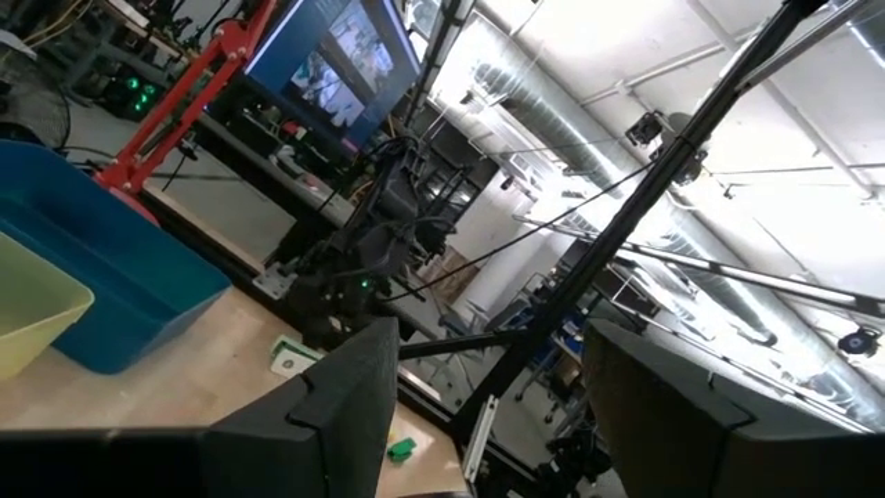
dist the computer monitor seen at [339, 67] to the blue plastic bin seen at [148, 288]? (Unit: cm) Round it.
roughly 86 centimeters
